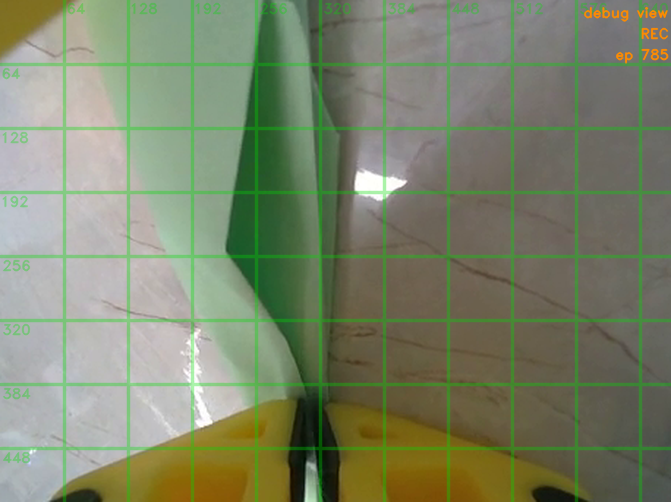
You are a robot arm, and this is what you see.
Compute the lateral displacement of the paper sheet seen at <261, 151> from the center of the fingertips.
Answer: left: 0.7 cm
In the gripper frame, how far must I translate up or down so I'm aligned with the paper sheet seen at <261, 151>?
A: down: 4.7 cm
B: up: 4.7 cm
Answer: B
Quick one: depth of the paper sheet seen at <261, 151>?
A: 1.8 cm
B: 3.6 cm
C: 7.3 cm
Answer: C
